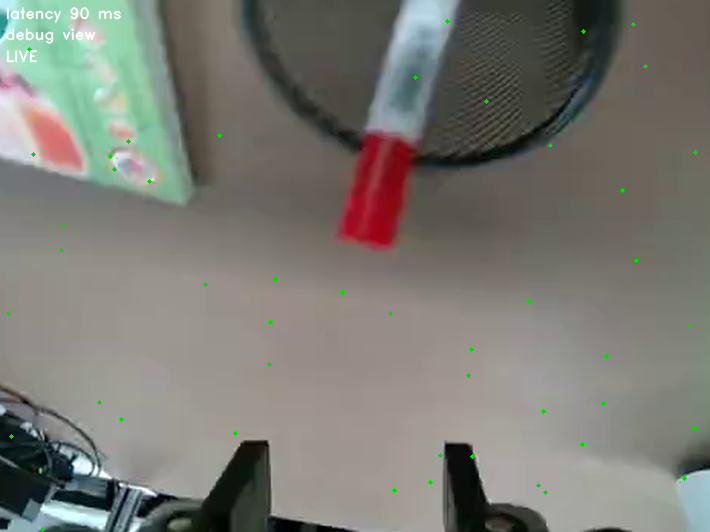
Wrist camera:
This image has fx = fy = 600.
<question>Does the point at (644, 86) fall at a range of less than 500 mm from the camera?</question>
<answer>Yes</answer>
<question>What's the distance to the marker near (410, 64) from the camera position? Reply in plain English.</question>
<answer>Looks like 197 mm.</answer>
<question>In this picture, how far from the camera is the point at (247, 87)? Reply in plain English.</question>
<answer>I'd estimate 301 mm.</answer>
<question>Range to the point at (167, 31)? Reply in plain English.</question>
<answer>It's about 286 mm away.</answer>
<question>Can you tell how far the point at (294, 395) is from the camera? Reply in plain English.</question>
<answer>Roughly 646 mm from the viewpoint.</answer>
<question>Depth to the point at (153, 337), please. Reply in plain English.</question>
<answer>Its depth is about 601 mm.</answer>
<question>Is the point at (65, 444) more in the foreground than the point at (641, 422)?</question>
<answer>No</answer>
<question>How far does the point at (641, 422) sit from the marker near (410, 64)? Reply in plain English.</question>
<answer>I'd say 439 mm.</answer>
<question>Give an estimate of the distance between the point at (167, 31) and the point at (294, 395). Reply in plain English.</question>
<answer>439 mm</answer>
